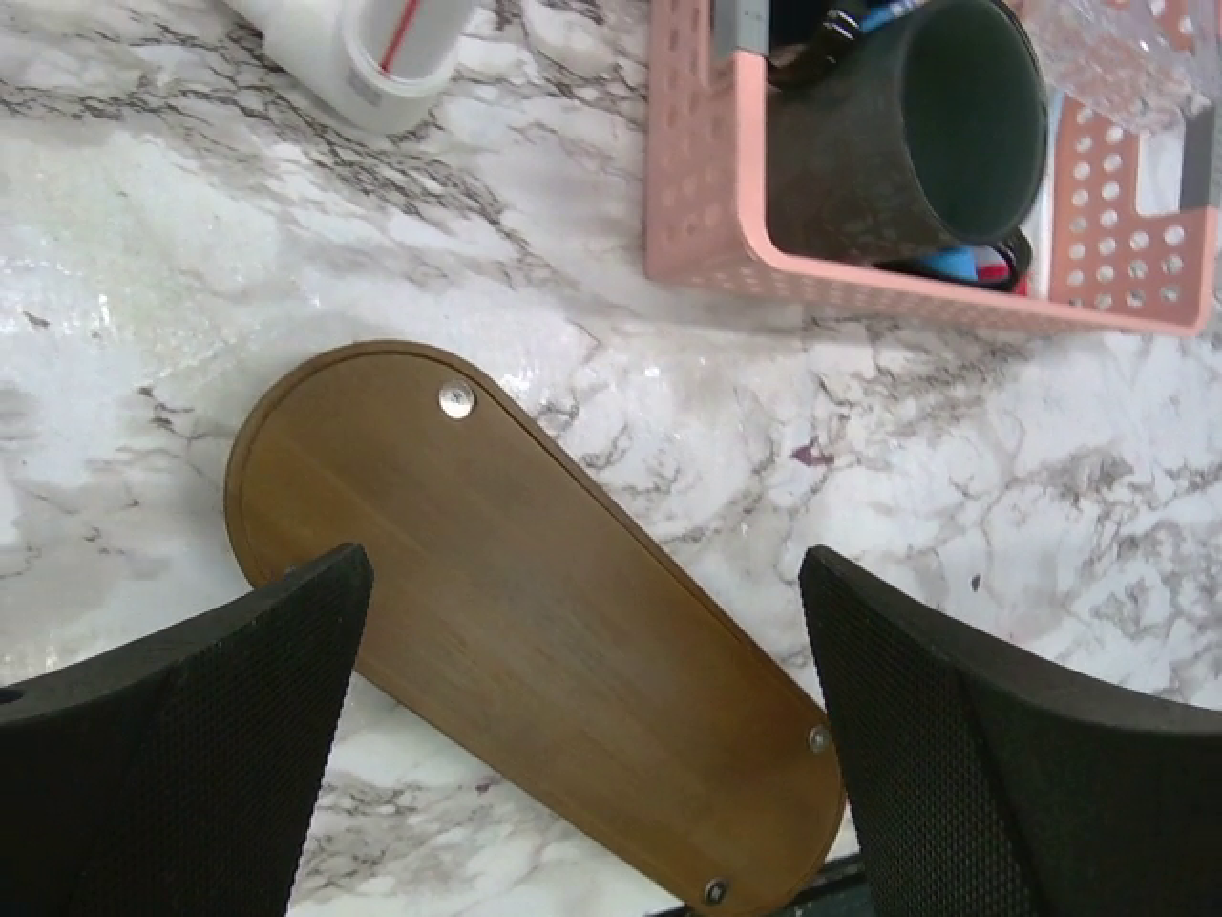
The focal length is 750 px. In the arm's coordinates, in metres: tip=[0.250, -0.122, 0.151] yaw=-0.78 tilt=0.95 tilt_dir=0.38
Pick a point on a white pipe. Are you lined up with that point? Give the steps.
White pipe: pixel (333, 42)
Spot straight below the gripper: (429, 516)
Gap right in the picture: about -0.032 m
Gap up in the picture: about 0.141 m
Picture right, in the arm's axes = (cos(yaw), sin(yaw)) = (cos(-0.78), sin(-0.78)) = (0.711, -0.703)
Picture up, in the arm's axes = (-sin(yaw), cos(yaw)) = (0.703, 0.711)
Move = gap right * picture right + gap up * picture up = -0.032 * (0.711, -0.703) + 0.141 * (0.703, 0.711) = (0.076, 0.123) m
Goal = tip + move = (0.250, -0.122) + (0.076, 0.123) = (0.326, 0.001) m
Distance to move = sqrt(0.076^2 + 0.123^2) = 0.145 m
Lined up (within 0.02 m)? 0.145 >= 0.02, so no
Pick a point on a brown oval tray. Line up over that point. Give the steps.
Brown oval tray: pixel (537, 629)
Spot straight below the gripper: (429, 516)
Gap right in the picture: about 0.039 m
Gap up in the picture: about -0.042 m
Picture right, in the arm's axes = (cos(yaw), sin(yaw)) = (cos(-0.78), sin(-0.78)) = (0.711, -0.703)
Picture up, in the arm's axes = (-sin(yaw), cos(yaw)) = (0.703, 0.711)
Move = gap right * picture right + gap up * picture up = 0.039 * (0.711, -0.703) + (-0.042) * (0.703, 0.711) = (-0.002, -0.057) m
Goal = tip + move = (0.250, -0.122) + (-0.002, -0.057) = (0.248, -0.179) m
Distance to move = sqrt((-0.002)^2 + (-0.057)^2) = 0.057 m
Lined up before the move (within 0.02 m)? 0.057 >= 0.02, so no
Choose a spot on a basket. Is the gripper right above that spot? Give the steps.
Basket: pixel (1131, 272)
Spot straight below the gripper: (429, 516)
Gap right in the picture: about 0.367 m
Gap up in the picture: about 0.117 m
Picture right, in the arm's axes = (cos(yaw), sin(yaw)) = (cos(-0.78), sin(-0.78)) = (0.711, -0.703)
Picture up, in the arm's axes = (-sin(yaw), cos(yaw)) = (0.703, 0.711)
Move = gap right * picture right + gap up * picture up = 0.367 * (0.711, -0.703) + 0.117 * (0.703, 0.711) = (0.343, -0.175) m
Goal = tip + move = (0.250, -0.122) + (0.343, -0.175) = (0.593, -0.297) m
Distance to move = sqrt(0.343^2 + (-0.175)^2) = 0.385 m
Lined up (within 0.02 m)? 0.385 >= 0.02, so no
